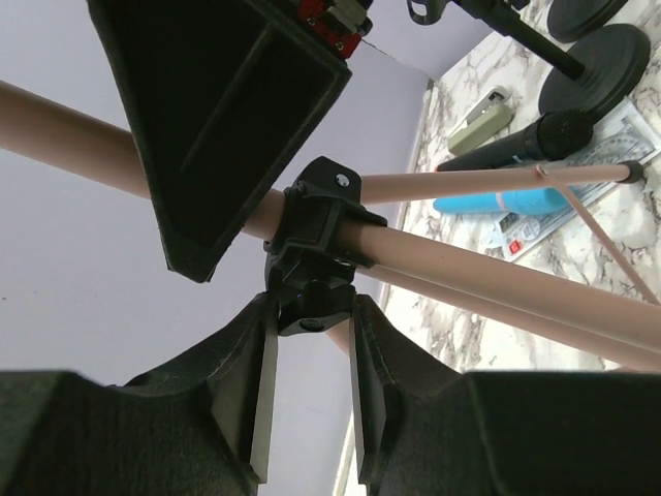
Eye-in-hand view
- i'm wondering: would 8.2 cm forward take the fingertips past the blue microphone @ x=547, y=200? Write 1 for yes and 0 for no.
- 0
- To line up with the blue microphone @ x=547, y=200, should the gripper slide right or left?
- Right.
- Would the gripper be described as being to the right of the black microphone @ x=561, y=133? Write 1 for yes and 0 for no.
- 0
